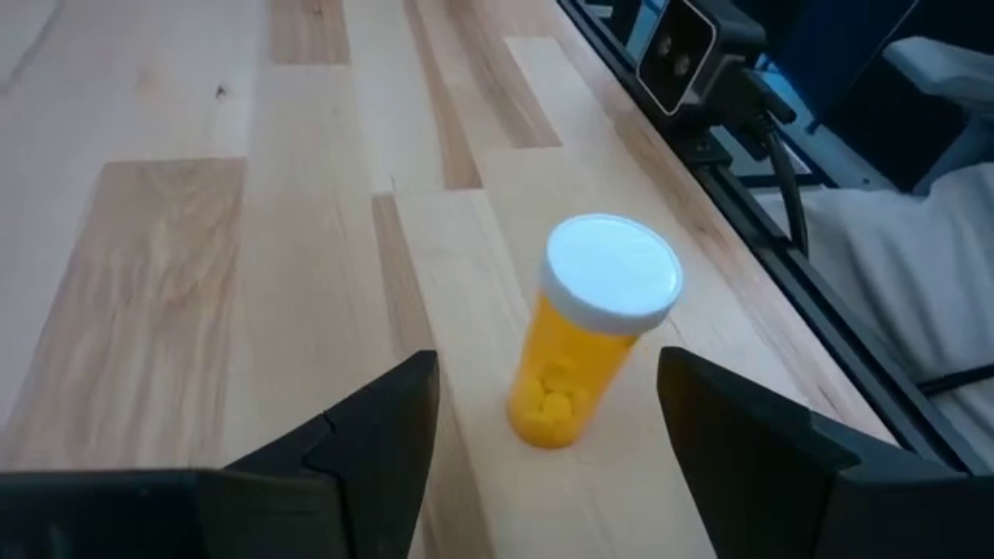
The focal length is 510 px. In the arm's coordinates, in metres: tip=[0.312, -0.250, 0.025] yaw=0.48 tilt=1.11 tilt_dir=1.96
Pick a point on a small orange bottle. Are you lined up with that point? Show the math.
Small orange bottle: at (612, 277)
Going straight down, the gripper lands at: (548, 372)
Gap right in the picture ≈ 0.005 m
Gap up in the picture ≈ 0.002 m
Picture right, in the arm's axes = (cos(yaw), sin(yaw)) = (cos(0.48), sin(0.48)) = (0.887, 0.462)
Picture up, in the arm's axes = (-sin(yaw), cos(yaw)) = (-0.462, 0.887)
Move = gap right × picture right + gap up × picture up = 0.005 × (0.887, 0.462) + 0.002 × (-0.462, 0.887) = (0.004, 0.004) m
New position = tip + move = (0.312, -0.250) + (0.004, 0.004) = (0.316, -0.246) m
Distance to move = √(0.004² + 0.004²) = 0.006 m
Lined up (within 0.02 m)? 0.006 < 0.02, so yes
